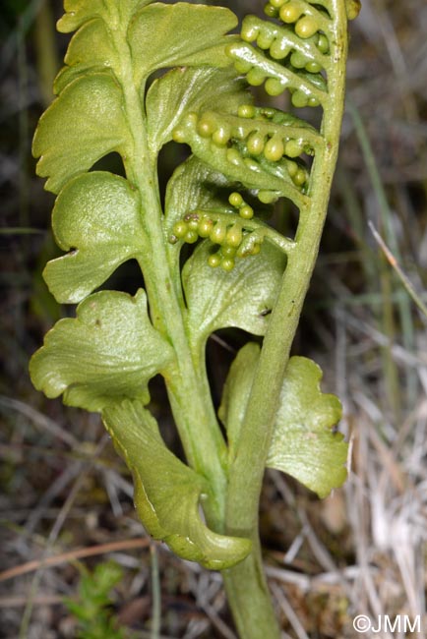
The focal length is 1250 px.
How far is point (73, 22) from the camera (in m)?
0.074
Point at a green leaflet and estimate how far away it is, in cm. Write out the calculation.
Pixel: (167, 490)
Endpoints: (112, 405), (220, 568)
Size in pixels = √((220 − 112)² + (568 − 405)²) = 196 px
True size ≈ 1.2 cm
Distance = focal length × true size / size in pixels = 1250 × 1.2 / 196 = 7.7 cm
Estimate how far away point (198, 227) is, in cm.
7.4
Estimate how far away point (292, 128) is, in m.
0.071
